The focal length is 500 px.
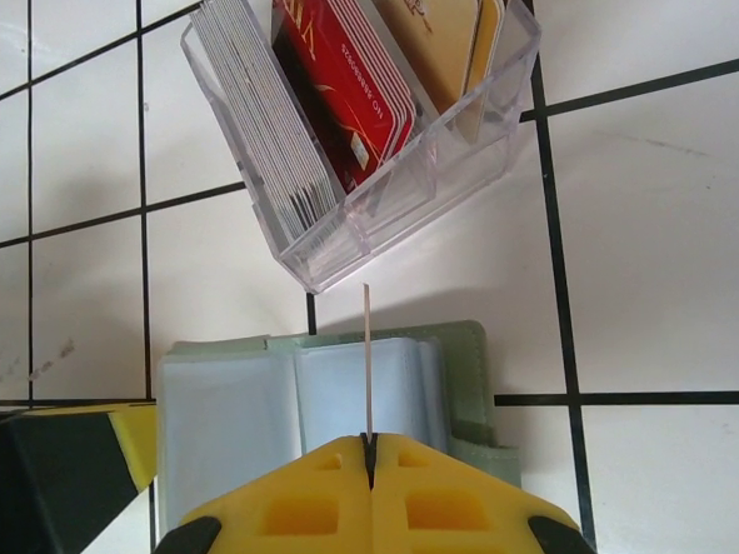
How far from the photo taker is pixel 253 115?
15.9cm

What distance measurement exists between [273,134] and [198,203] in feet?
0.337

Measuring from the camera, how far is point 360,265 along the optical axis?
20.2cm

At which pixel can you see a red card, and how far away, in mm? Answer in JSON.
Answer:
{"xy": [336, 66], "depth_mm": 153}

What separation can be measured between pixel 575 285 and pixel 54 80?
32.1cm

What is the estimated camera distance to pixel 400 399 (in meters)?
0.177

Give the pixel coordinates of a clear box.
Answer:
[380, 215]

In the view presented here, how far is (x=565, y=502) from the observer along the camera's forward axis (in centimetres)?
16.3

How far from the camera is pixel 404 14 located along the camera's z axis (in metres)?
0.145

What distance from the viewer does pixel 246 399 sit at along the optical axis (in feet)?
0.705

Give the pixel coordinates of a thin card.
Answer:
[366,353]

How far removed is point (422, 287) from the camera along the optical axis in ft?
0.624

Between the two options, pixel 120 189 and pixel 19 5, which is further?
pixel 19 5

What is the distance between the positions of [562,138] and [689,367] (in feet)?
0.278

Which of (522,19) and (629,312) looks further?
(629,312)

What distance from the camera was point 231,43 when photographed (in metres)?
0.166

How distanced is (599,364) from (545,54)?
110 mm

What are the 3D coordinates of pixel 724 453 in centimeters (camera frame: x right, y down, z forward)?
(10.5, 5.2, 14.6)

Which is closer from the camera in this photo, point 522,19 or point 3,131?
point 522,19

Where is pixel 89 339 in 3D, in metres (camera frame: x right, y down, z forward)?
(-0.156, 0.035, 0.270)
